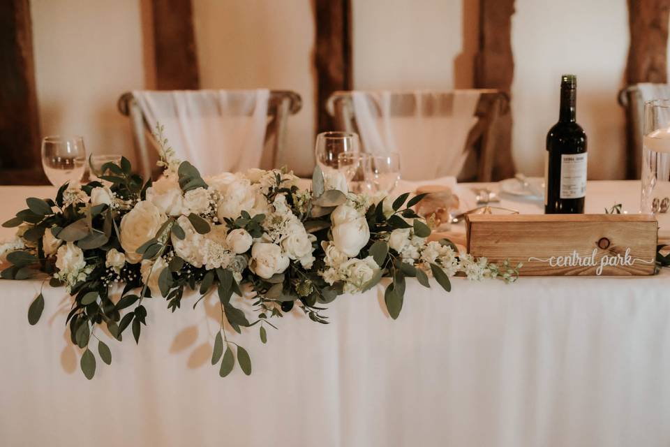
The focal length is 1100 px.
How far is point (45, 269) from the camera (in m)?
1.863
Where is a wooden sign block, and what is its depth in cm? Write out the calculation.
Pixel: (567, 242)
Endpoints: (467, 238), (654, 246)
Apparent size = sqrt((654 - 467)^2 + (246 - 238)^2) = 187 px
Real size: about 30.9 cm
Distance from the camera = focal length * real size / apparent size = 1100 * 30.9 / 187 = 181.8 cm
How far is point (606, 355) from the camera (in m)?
1.814
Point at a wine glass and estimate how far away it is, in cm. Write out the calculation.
Pixel: (63, 158)
Endpoints: (61, 136), (65, 181)
Apparent size = sqrt((65 - 61)^2 + (181 - 136)^2) = 45 px
Real size: about 9.9 cm
Distance from the camera = focal length * real size / apparent size = 1100 * 9.9 / 45 = 242.0 cm
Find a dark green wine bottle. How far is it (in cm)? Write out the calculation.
Pixel: (565, 157)
Endpoints: (564, 213), (569, 75)
Apparent size = sqrt((569 - 564)^2 + (213 - 75)^2) = 138 px
Real size: about 26.3 cm
Distance from the camera = focal length * real size / apparent size = 1100 * 26.3 / 138 = 209.6 cm
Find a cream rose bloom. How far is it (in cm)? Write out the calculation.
Pixel: (139, 228)
Endpoints: (125, 258), (151, 202)
Apparent size = sqrt((151 - 125)^2 + (258 - 202)^2) = 62 px
Real size: about 9.7 cm
Distance from the camera = focal length * real size / apparent size = 1100 * 9.7 / 62 = 172.1 cm
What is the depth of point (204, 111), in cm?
346.4
